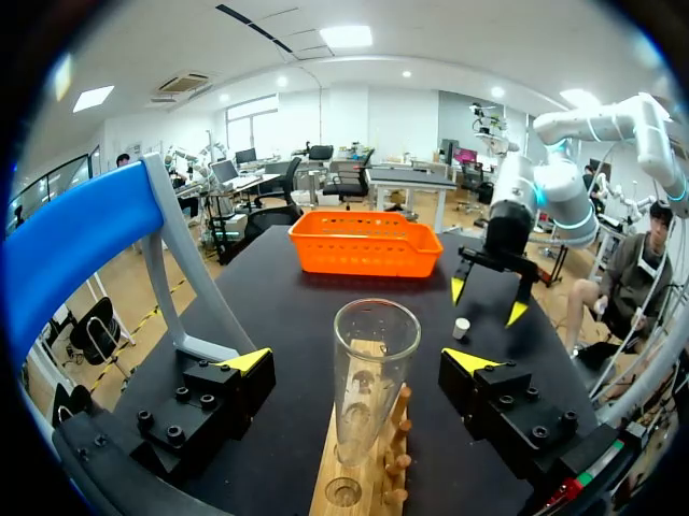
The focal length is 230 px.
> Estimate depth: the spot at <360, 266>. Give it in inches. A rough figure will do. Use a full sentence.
The distance between the lens and the spot at <360, 266> is 17 in.
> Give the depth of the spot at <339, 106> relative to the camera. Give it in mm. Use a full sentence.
The spot at <339, 106> sits 4083 mm from the camera.
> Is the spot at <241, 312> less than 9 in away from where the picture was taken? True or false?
false
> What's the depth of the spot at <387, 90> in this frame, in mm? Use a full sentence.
From where the picture was taken, the spot at <387, 90> is about 3865 mm away.
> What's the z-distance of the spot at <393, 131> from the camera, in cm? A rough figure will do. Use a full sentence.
The camera sees the spot at <393, 131> at a depth of 435 cm.
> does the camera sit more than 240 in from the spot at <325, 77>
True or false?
false
